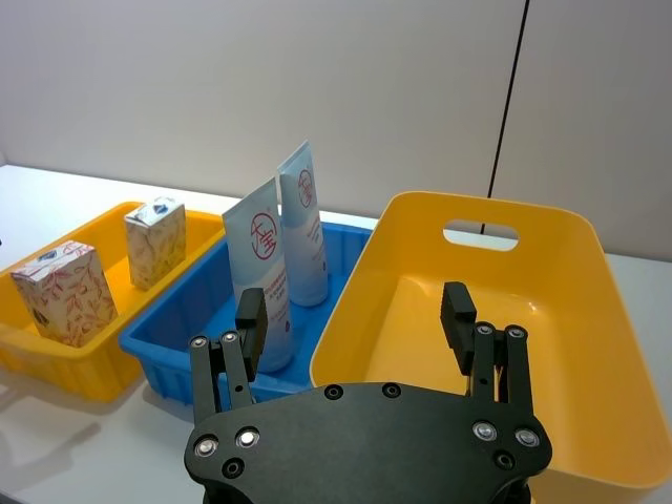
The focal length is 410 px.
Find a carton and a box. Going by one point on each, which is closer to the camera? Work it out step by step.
Carton: pixel (155, 242), depth ≈ 44.6 cm
Box: pixel (66, 295), depth ≈ 35.5 cm
Comparison: 35.5 < 44.6
Closer to the camera: box
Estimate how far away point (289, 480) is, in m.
0.10
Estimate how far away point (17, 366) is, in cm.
38.7
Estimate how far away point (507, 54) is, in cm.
49.8
